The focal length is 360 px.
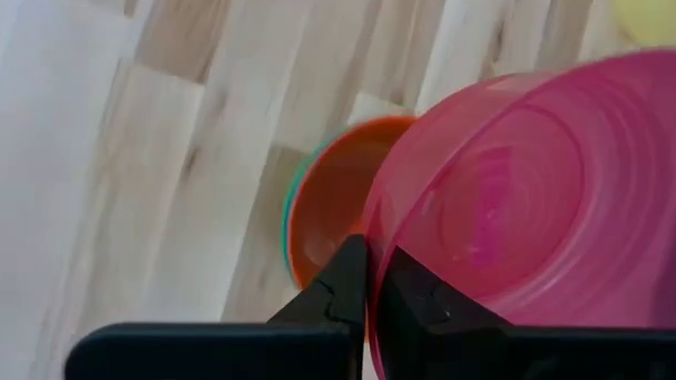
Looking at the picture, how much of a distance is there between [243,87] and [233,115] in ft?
0.059

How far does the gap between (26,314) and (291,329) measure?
8.90 inches

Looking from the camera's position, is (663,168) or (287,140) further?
(287,140)

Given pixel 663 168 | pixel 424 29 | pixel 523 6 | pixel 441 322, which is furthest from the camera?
pixel 523 6

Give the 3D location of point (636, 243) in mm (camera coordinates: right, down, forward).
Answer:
(119, 21, 141)

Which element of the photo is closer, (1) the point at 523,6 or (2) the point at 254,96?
(2) the point at 254,96

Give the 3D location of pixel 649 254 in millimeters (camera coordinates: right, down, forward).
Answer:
(122, 25, 139)

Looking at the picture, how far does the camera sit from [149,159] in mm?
202

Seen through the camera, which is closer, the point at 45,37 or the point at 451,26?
the point at 45,37

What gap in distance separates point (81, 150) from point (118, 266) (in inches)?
2.59

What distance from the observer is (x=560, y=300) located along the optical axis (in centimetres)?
14.9

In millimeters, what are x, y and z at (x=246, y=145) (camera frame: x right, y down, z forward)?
(-56, -27, 220)

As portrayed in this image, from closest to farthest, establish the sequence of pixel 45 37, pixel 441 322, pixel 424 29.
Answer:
pixel 441 322 < pixel 45 37 < pixel 424 29

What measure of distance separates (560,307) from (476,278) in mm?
39

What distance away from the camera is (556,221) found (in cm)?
14.8

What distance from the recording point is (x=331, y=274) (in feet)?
0.253

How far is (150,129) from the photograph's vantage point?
0.659 ft

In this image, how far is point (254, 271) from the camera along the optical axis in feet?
0.746

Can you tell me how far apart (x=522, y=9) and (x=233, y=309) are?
1.022 feet

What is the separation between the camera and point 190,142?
208mm

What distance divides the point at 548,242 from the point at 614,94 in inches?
2.44

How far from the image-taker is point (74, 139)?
18.9 centimetres

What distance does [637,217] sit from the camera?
0.140 m
